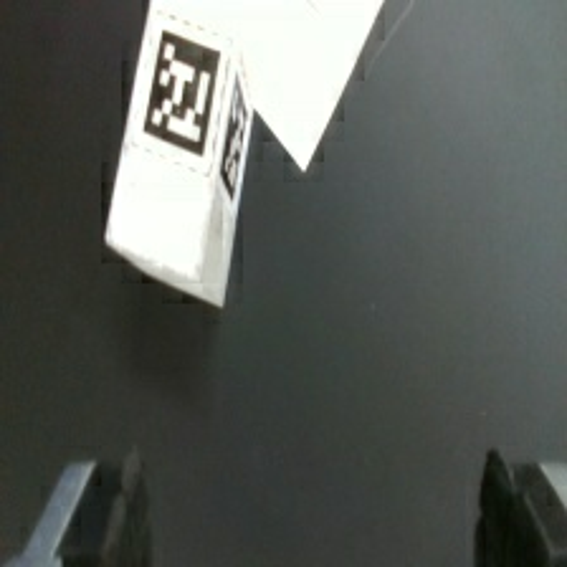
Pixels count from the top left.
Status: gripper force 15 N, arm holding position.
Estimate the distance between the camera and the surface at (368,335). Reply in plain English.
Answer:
The estimated depth of the surface at (368,335) from the camera is 142 millimeters.
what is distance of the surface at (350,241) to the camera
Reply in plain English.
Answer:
The depth of the surface at (350,241) is 146 millimeters.
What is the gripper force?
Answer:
The gripper force is 15 N.
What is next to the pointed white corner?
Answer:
A white block with printed markers
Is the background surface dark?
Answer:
Yes, the background surface is dark grey.
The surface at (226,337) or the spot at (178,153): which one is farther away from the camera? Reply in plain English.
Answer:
Between the surface at (226,337) and the spot at (178,153), the one lying at greater depth is the surface at (226,337).
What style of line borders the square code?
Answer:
Dashed
